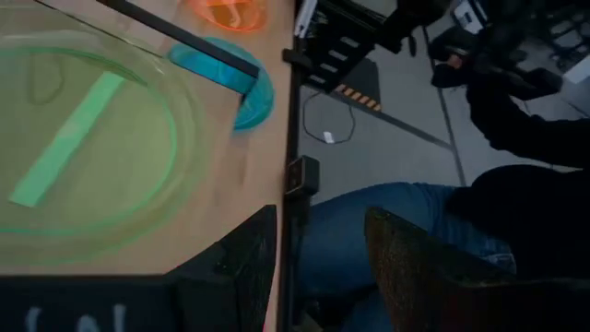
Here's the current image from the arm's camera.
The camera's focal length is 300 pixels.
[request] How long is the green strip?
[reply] 102 mm.
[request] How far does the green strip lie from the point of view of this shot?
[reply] 162 mm.
